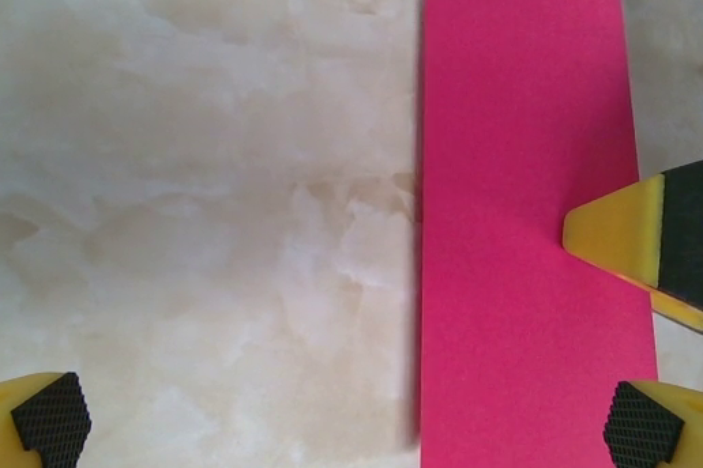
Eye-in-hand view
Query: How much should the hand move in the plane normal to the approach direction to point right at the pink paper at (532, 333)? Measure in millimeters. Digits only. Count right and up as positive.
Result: (69, -58)
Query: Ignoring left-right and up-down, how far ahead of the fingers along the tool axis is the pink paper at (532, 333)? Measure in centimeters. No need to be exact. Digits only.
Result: 9
